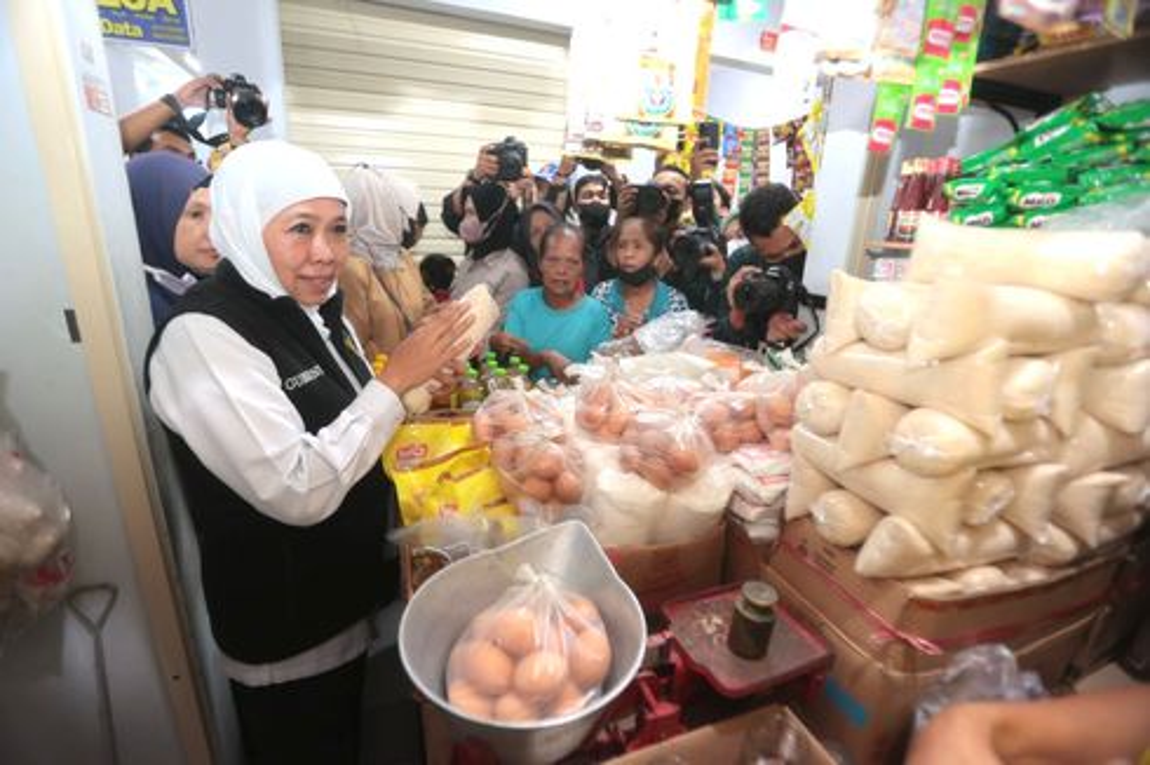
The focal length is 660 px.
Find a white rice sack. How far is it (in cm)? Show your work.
Position in the image: (1031, 259)
Opposite edges: (914, 249), (1148, 268)
Apparent span = sqrt((1148 - 914)^2 + (268 - 249)^2) = 235 px
Real span: about 31.0 cm
Depth = focal length * real span / apparent span = 660 * 31.0 / 235 = 87.1 cm
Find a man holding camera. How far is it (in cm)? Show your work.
Position in the image: (763, 275)
Opposite edges: (756, 348), (773, 184)
Apparent span = sqrt((773 - 756)^2 + (348 - 184)^2) = 165 px
Real span: about 46.4 cm
Depth = focal length * real span / apparent span = 660 * 46.4 / 165 = 185.6 cm
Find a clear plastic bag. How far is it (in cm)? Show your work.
Position in the image: (529, 653)
Opposite edges: (449, 700), (599, 615)
Apparent span = sqrt((599 - 449)^2 + (700 - 615)^2) = 172 px
Real span: about 19.6 cm
Depth = focal length * real span / apparent span = 660 * 19.6 / 172 = 75.2 cm
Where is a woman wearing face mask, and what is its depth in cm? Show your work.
Position in the image: (381, 261)
Opposite edges: (376, 167), (386, 353)
Apparent span = sqrt((386 - 376)^2 + (353 - 167)^2) = 186 px
Real span: about 58.3 cm
Depth = focal length * real span / apparent span = 660 * 58.3 / 186 = 206.9 cm
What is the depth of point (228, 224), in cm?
106.7
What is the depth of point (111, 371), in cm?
114.5
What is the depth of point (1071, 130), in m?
1.489
